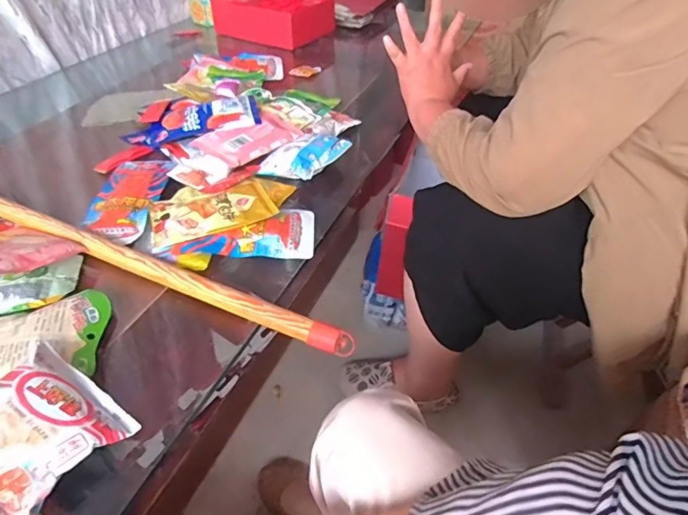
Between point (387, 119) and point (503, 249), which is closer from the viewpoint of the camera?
point (503, 249)

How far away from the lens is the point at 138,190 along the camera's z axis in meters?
0.640

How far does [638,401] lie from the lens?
1.012 m

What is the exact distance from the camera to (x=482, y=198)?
1.927 ft

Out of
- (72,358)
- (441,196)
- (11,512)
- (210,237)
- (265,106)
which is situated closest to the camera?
(11,512)

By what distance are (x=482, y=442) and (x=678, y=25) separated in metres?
0.761

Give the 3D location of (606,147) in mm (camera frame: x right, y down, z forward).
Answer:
(300, -126, 522)

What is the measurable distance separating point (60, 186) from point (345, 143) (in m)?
0.731

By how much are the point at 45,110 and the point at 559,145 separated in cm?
102.6

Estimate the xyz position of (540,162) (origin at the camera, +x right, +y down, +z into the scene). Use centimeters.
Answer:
(23.3, -11.2, 54.3)

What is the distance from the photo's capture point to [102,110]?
1026mm

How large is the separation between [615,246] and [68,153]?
1104 mm

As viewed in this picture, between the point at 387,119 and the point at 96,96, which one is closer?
the point at 96,96

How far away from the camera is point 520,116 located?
0.526 metres

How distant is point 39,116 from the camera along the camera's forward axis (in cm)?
97.9

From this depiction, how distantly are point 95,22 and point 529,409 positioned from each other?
1285 mm

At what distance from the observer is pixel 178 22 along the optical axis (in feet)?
4.166

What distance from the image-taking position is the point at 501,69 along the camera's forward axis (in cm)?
87.1

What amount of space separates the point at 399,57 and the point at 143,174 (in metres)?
0.433

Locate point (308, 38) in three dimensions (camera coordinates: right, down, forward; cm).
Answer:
(-8.9, -54.5, 113.8)

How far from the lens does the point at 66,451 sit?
357 mm

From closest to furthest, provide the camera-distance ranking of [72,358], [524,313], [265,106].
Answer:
1. [72,358]
2. [524,313]
3. [265,106]
